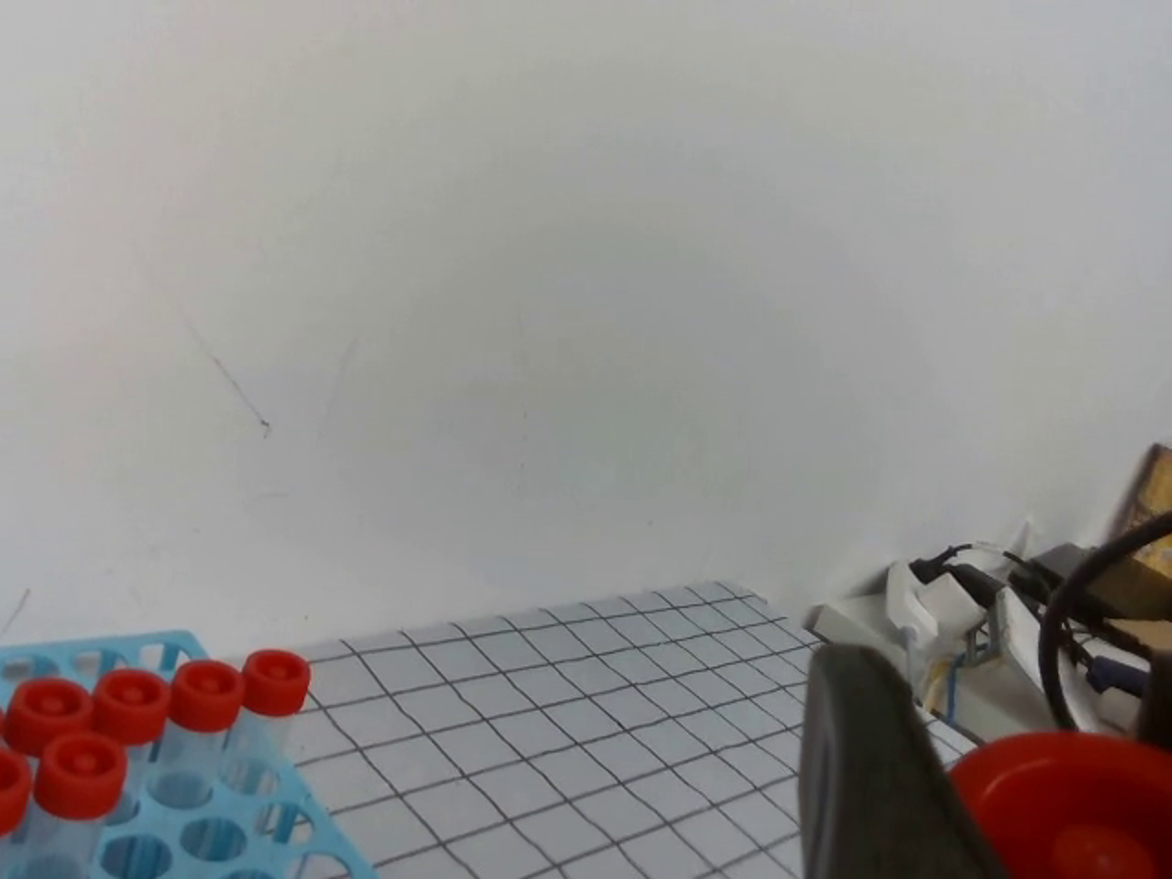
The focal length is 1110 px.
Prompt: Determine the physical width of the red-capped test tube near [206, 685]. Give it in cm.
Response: 2

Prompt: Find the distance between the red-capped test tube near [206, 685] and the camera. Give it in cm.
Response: 44

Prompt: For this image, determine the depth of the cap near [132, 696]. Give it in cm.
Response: 42

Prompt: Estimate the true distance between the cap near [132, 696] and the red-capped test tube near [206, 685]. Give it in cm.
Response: 3

